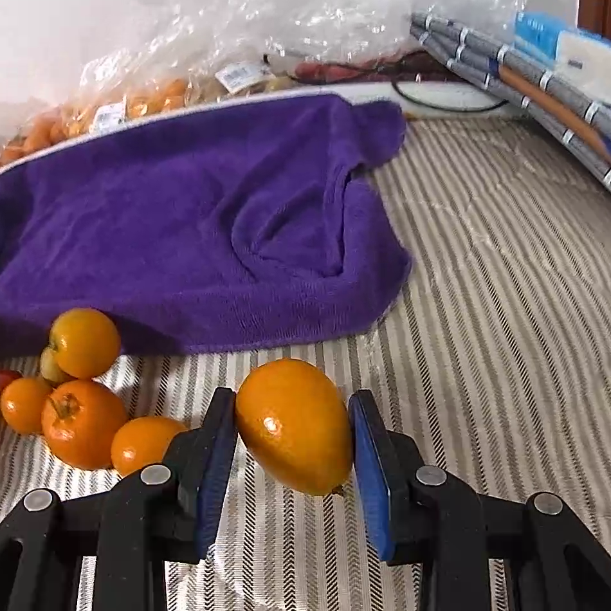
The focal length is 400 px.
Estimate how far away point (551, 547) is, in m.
0.05
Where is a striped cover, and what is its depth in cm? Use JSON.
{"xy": [541, 354], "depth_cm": 16.4}
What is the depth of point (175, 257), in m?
0.24
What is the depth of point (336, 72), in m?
0.37
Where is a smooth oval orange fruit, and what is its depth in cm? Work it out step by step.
Pixel: (291, 411)
Edge pixels: (250, 452), (344, 405)
Span in pixels = √((344 − 250)² + (452 − 405)²) = 105 px
Actual span ≈ 2.9 cm
Depth = focal length × actual span ÷ span in pixels = 400 × 2.9 ÷ 105 = 11.0 cm
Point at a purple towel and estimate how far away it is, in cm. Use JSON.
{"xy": [219, 229], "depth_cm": 23.9}
